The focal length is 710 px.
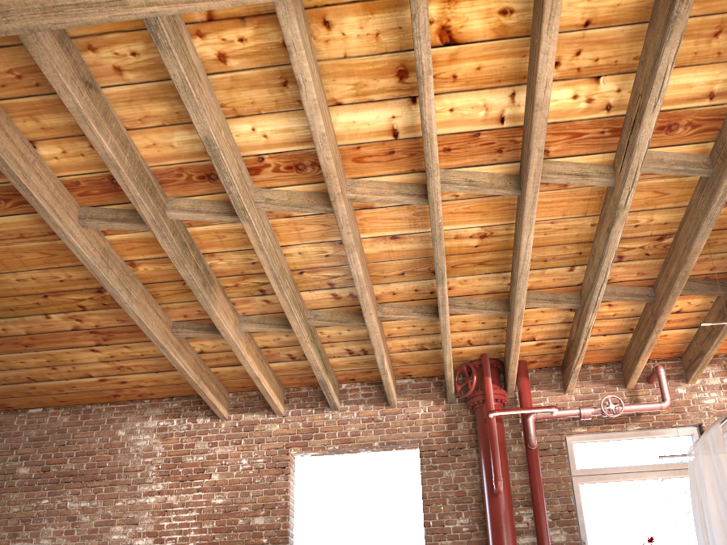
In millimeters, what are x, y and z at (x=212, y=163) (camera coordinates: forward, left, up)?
(4443, 924, 658)

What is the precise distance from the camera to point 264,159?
4423 mm

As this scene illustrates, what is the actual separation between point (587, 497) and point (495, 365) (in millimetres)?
1507

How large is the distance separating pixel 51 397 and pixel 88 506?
1.21 meters

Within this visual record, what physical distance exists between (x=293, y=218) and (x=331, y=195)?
27.5 inches

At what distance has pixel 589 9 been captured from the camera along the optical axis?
3.56 m

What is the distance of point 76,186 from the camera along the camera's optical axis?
460 centimetres

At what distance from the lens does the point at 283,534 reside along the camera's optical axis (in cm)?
667

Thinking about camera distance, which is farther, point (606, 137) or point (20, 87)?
point (606, 137)

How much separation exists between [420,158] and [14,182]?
235 centimetres

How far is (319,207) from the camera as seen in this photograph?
4.64 meters

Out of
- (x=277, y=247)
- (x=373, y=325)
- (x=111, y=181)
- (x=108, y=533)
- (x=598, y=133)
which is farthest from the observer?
(x=108, y=533)

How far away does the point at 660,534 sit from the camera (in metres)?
6.28

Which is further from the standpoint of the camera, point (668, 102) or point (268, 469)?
point (268, 469)

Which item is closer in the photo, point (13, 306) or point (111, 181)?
point (111, 181)

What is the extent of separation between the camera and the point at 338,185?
423cm

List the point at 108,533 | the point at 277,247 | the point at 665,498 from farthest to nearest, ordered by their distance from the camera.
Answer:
the point at 108,533 → the point at 665,498 → the point at 277,247

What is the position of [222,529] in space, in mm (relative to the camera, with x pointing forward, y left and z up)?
(6776, 1355, -2486)

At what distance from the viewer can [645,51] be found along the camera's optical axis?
3.70 meters

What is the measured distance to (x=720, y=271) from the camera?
221 inches

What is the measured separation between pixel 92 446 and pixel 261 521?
80.0 inches

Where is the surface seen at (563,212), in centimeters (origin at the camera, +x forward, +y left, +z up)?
(492, -137, 41)

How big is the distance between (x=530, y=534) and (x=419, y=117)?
414 centimetres
